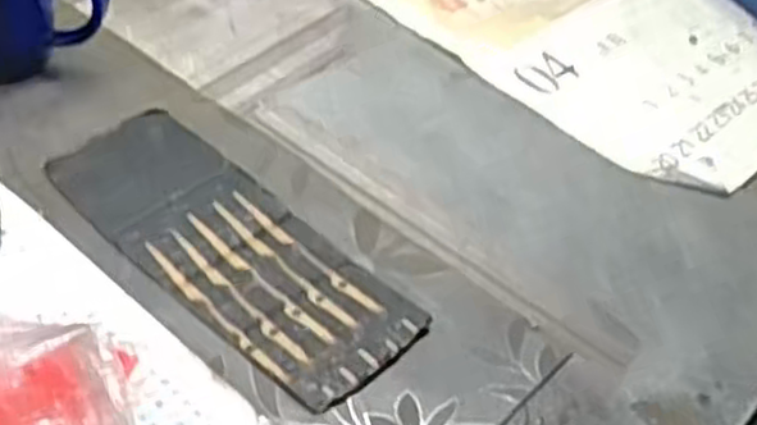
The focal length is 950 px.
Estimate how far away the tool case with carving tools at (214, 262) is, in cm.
57.3
